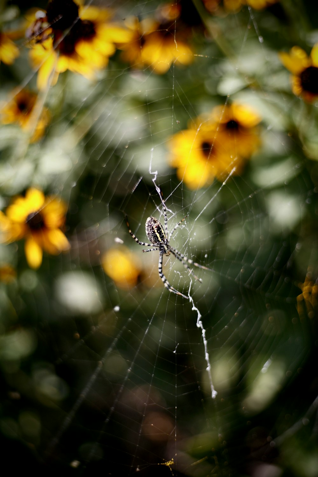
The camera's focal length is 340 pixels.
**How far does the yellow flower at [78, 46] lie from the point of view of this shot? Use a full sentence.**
The estimated depth of the yellow flower at [78, 46] from the camera is 205mm.

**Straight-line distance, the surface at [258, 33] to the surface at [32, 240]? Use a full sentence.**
Measured point to point, the surface at [258, 33] and the surface at [32, 240] are 215mm apart.

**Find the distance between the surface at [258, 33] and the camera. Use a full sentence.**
In camera coordinates, the surface at [258, 33] has a depth of 232mm.

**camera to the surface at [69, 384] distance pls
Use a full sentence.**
Looking through the camera, the surface at [69, 384] is about 297mm away.

